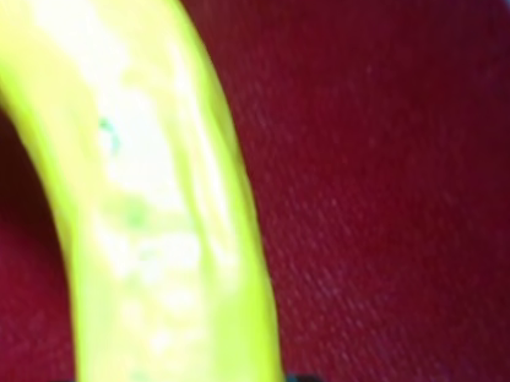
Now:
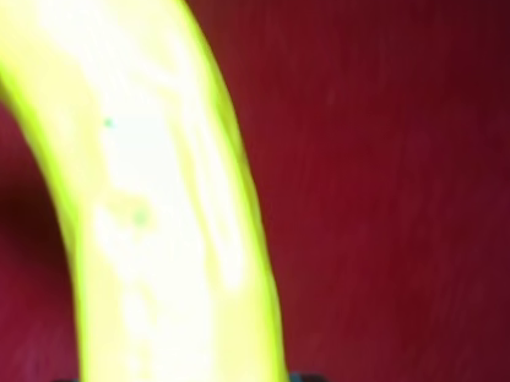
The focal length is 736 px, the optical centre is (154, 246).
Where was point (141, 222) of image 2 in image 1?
moved
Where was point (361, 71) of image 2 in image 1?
out of view
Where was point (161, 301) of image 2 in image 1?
moved
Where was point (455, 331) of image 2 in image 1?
out of view
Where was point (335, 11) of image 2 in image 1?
hidden
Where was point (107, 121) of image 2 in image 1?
moved
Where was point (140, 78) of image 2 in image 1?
moved
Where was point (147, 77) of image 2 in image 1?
moved
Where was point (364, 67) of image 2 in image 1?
out of view
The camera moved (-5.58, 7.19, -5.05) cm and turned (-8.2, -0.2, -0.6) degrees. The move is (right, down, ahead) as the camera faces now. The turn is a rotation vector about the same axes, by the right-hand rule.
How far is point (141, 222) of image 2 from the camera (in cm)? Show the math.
Match in image 1: it moved, so can't triangulate
Estimated depth ≈ 9.2 cm
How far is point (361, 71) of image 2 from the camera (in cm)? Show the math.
Match in image 1: out of view, so can't triangulate
Estimated depth ≈ 22.7 cm
